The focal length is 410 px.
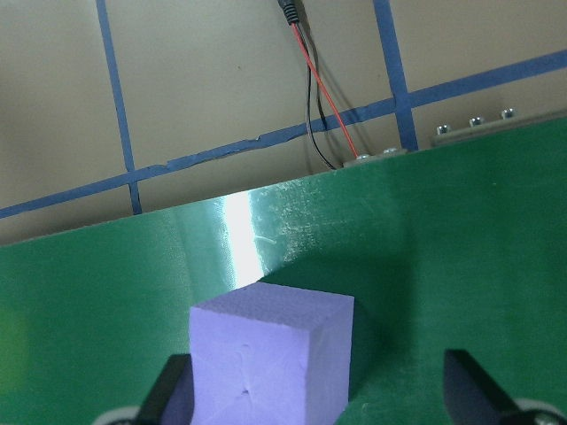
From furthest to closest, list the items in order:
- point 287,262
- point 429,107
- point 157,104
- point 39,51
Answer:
1. point 39,51
2. point 157,104
3. point 429,107
4. point 287,262

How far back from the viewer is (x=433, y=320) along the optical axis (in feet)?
0.652

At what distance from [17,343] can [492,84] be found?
393 millimetres

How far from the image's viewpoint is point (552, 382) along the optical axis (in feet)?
0.591

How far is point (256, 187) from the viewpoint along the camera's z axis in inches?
12.29

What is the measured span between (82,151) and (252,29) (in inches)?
7.90

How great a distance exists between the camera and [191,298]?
255 millimetres

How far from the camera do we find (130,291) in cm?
27.5

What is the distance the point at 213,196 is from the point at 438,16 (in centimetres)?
20.2

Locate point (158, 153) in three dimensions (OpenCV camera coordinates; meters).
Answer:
(-0.110, -0.050, 0.349)

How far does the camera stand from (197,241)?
0.251 meters

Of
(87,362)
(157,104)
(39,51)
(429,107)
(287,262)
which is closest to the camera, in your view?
(287,262)

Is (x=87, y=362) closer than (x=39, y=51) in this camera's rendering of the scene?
Yes

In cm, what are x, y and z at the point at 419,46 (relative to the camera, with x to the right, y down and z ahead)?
(8.4, -10.5, 25.9)

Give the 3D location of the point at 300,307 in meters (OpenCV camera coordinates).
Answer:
(0.006, 0.044, 0.189)

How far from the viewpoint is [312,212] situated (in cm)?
21.9

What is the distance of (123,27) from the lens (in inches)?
14.02

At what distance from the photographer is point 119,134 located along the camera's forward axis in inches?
14.38

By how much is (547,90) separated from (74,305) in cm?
33.8

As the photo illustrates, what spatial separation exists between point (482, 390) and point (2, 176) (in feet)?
1.605

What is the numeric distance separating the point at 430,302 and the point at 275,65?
197 millimetres

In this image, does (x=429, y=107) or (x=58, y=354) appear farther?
(x=58, y=354)

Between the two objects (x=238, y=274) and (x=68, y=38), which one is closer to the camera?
(x=238, y=274)
